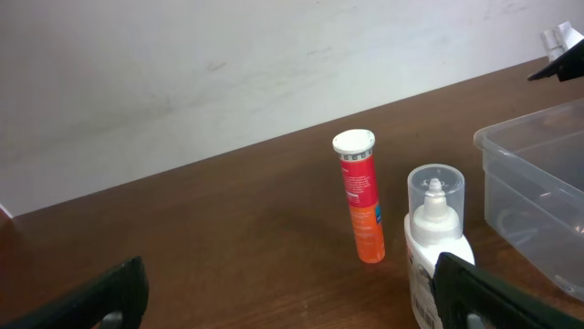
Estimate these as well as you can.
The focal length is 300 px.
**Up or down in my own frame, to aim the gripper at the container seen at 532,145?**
Down.

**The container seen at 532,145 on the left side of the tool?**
no

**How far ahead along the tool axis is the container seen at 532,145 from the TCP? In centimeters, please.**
19.3 cm.

